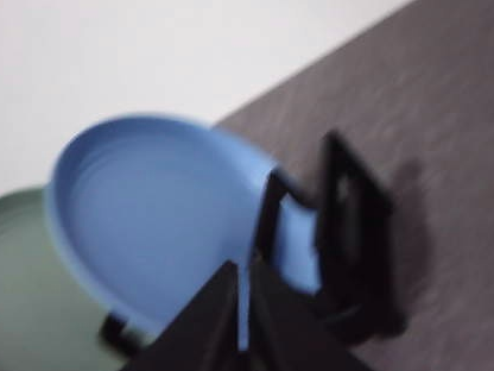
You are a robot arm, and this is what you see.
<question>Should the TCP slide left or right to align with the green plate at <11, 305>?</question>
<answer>left</answer>
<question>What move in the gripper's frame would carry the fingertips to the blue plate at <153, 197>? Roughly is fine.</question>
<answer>left by 6 cm; down by 10 cm; forward by 24 cm</answer>
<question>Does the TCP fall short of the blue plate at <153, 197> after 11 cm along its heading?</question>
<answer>yes</answer>
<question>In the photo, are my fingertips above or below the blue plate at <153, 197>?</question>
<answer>below</answer>
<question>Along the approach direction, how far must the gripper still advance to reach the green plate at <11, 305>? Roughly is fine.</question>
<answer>roughly 25 cm</answer>
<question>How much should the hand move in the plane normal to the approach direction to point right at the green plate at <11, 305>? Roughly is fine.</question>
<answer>left by 18 cm; down by 20 cm</answer>
